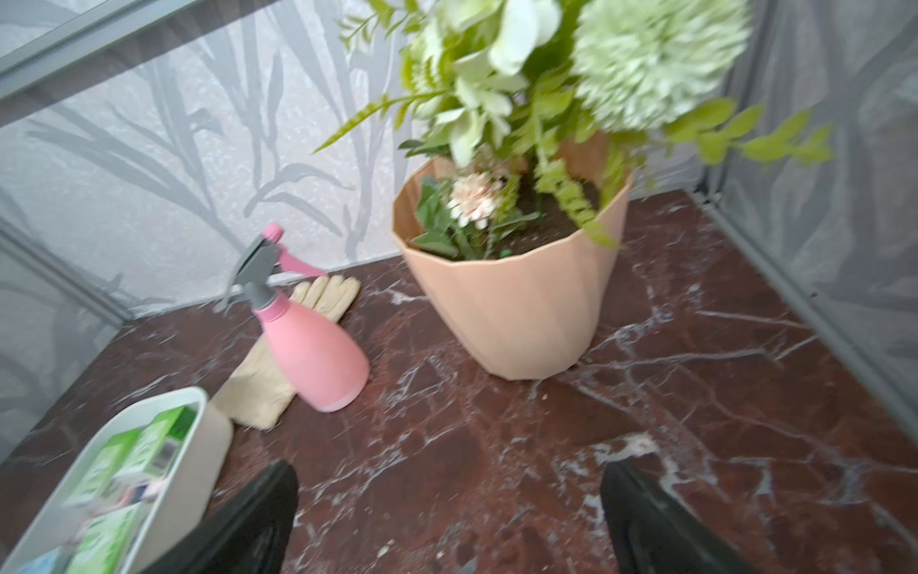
The approach-axis offset between the TCP and the barcode is 6.6 in.
Only counting the approach direction, the pink spray bottle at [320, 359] is forward of the fingertip plane by 8.7 in.
Counting only the direction the gripper points, the white storage box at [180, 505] is ahead of the jaw tips by 5.5 in.
The alignment correction needed for the white storage box in the gripper frame is 10.9 in left and 9.7 in down.
From the hand's current position, the barcode is to the left.
To reach the pink spray bottle, the hand has to go left.
